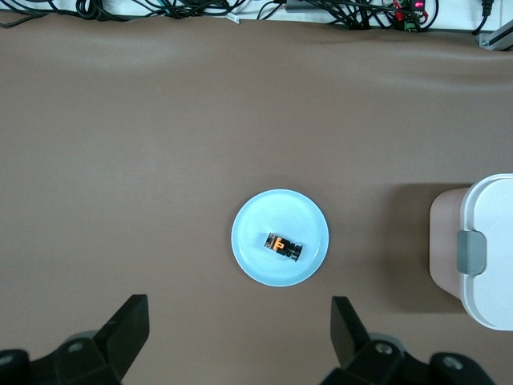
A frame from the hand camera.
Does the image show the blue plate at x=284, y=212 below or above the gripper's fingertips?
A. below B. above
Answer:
B
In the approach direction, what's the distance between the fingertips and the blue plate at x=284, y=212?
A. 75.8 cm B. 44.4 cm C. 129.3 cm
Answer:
B
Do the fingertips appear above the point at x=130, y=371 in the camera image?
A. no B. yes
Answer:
B
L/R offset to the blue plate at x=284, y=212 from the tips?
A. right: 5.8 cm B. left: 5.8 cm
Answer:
A
